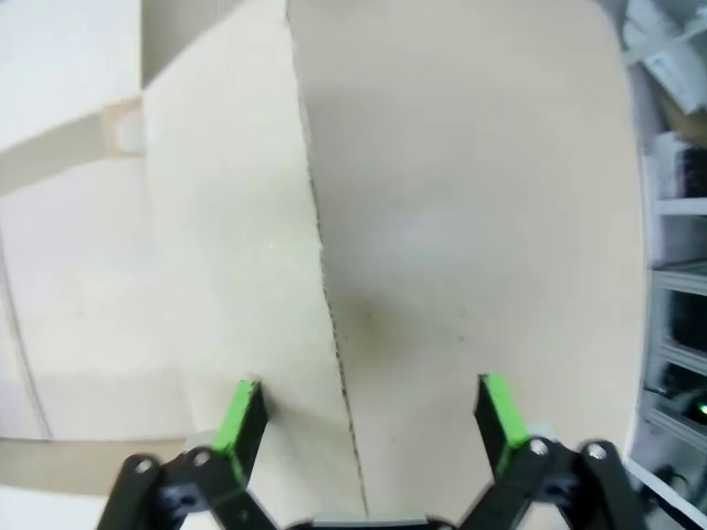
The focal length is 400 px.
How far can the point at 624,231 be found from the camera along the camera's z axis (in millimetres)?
328

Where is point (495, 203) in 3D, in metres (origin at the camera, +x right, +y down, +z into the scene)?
(0.117, -0.059, 0.313)

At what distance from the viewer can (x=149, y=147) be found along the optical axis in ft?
0.576

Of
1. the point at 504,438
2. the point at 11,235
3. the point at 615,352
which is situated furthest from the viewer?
the point at 615,352

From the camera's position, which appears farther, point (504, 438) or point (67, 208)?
point (67, 208)

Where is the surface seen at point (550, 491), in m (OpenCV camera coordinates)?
(0.057, 0.064, 0.095)

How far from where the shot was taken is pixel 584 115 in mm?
314

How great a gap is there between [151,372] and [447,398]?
0.831ft

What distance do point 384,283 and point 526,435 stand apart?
208mm

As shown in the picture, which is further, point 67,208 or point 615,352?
point 615,352

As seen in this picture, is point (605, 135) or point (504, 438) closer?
point (504, 438)

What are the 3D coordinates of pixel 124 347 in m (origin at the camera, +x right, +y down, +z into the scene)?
(-0.194, 0.061, 0.295)

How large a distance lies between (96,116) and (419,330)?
11.10 inches

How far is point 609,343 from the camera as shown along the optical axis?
338 mm

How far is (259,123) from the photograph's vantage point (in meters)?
0.140

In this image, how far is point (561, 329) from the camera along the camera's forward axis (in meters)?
0.331

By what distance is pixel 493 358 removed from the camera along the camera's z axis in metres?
0.327

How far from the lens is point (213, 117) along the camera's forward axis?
5.94 inches

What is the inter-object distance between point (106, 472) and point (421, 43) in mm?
436

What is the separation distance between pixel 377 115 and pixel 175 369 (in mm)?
263

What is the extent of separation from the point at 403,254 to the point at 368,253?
2.8 cm

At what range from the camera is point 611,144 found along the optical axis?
1.046 feet

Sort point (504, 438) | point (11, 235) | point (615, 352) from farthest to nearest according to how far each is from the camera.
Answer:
point (615, 352) > point (11, 235) > point (504, 438)
